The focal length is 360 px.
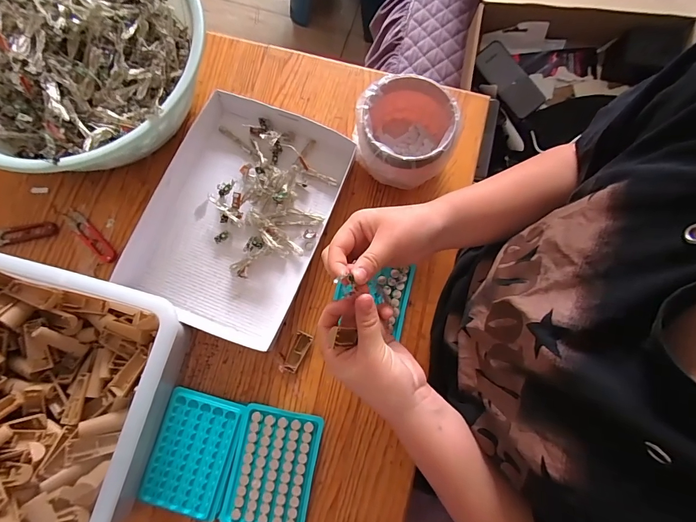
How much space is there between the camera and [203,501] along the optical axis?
41.4 cm

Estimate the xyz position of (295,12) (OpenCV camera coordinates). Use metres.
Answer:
(-0.169, -0.804, 1.176)

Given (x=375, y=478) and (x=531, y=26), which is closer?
(x=375, y=478)

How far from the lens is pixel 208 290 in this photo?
1.567 feet

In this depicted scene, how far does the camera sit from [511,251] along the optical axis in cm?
33.6

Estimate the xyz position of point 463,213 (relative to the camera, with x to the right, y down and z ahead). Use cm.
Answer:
(11.5, -4.7, 36.2)

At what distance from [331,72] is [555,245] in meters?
0.424

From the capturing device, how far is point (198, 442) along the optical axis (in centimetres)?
42.8

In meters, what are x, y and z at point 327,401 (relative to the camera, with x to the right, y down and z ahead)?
(-0.026, 0.176, 0.455)

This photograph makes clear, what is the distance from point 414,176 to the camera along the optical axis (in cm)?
46.1

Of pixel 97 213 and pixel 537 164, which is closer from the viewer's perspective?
pixel 537 164

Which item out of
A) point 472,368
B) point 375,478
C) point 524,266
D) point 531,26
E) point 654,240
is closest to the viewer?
point 654,240

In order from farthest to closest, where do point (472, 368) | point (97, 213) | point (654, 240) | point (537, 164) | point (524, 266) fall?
1. point (97, 213)
2. point (537, 164)
3. point (472, 368)
4. point (524, 266)
5. point (654, 240)

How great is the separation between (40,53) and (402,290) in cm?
51.8

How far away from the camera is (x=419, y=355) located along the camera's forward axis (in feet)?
1.515

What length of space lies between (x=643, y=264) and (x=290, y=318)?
365 mm

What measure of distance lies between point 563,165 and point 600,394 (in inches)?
10.42

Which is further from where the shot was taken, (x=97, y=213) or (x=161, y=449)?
(x=97, y=213)

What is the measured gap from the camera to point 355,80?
1.806 ft

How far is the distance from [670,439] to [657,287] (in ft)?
0.276

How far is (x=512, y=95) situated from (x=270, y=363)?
0.558 metres

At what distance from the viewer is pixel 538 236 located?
12.04 inches

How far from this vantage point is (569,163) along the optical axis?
0.387m
